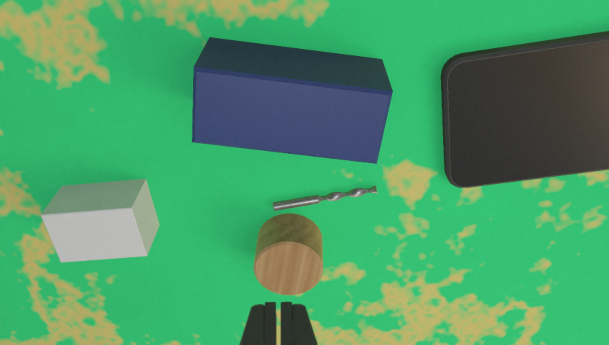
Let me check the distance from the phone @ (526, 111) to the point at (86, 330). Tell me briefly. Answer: Close to 284 mm.
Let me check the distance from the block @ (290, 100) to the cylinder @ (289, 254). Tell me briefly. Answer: Close to 90 mm.
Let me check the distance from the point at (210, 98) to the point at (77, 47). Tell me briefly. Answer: Close to 78 mm.
